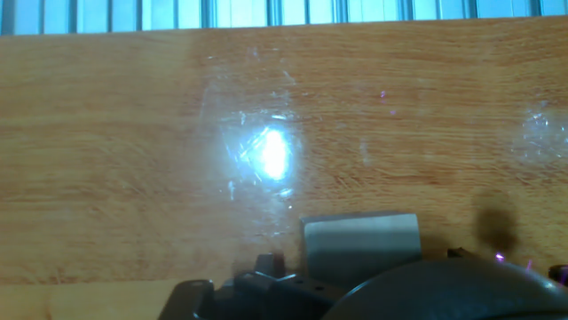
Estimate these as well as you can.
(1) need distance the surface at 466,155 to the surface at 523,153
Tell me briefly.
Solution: 0.038 m or so.
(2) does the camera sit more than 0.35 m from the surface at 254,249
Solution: no
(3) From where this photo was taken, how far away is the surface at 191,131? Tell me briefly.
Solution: Depth: 0.268 m.
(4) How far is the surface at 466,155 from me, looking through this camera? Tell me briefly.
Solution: 0.269 m from the camera.
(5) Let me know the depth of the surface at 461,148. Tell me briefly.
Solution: Depth: 0.269 m.
